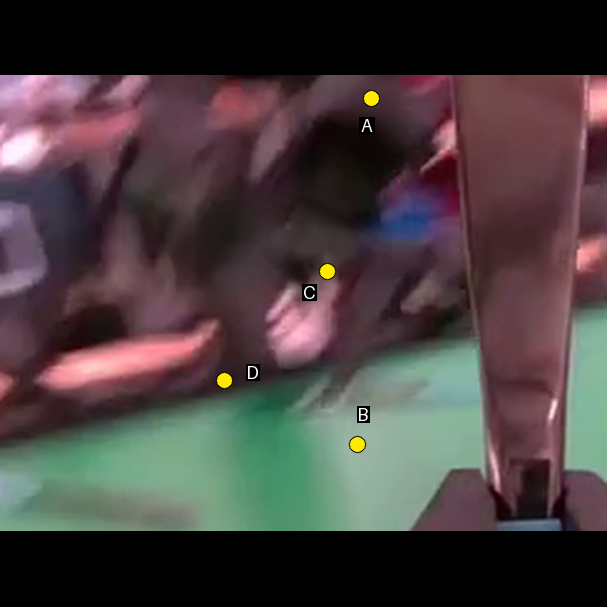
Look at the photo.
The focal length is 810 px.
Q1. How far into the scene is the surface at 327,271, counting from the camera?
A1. 400 mm

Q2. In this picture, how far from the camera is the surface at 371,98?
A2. 359 mm

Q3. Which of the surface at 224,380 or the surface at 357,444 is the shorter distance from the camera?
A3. The surface at 357,444

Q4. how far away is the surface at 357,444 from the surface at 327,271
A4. 169 mm

